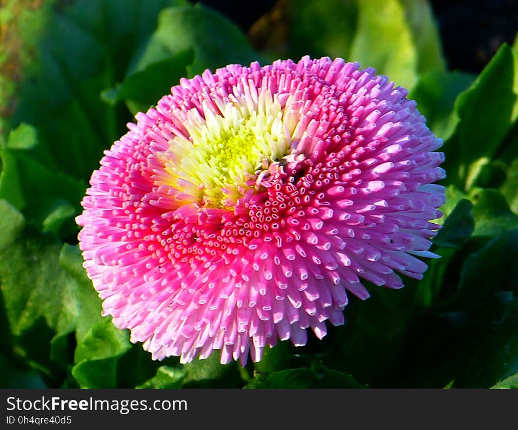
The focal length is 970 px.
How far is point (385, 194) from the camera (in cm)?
10.3
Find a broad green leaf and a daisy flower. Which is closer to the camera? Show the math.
Broad green leaf: at (197, 39), depth ~ 17.1 cm
Daisy flower: at (259, 207), depth ~ 10.4 cm
Depths: 10.4 < 17.1
Answer: daisy flower
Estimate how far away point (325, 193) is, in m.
0.104
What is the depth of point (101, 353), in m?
0.129
